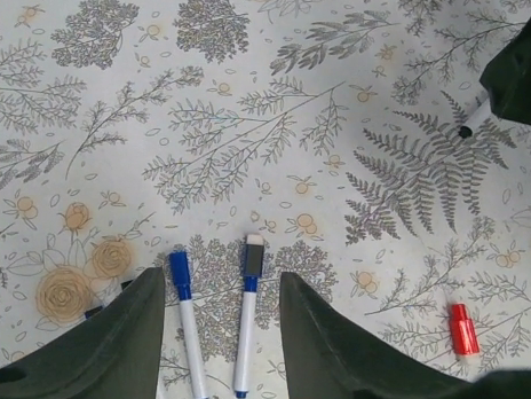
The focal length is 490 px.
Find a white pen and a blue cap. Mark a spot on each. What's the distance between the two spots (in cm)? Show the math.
White pen: at (255, 241), depth ≈ 34.8 cm
Blue cap: at (177, 258), depth ≈ 33.8 cm
Gap in the image plane ≈ 5.5 cm
Depth gap = 34.8 - 33.8 = 1.0 cm
Straight-line distance = sqrt(gap in the image plane^2 + depth gap^2) = sqrt(5.5^2 + 1.0^2) = 5.6 cm
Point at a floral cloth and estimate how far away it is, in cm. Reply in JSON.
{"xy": [49, 109], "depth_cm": 36.5}
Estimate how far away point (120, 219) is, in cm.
35.3
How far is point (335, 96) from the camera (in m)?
0.378
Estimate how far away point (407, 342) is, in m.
0.348
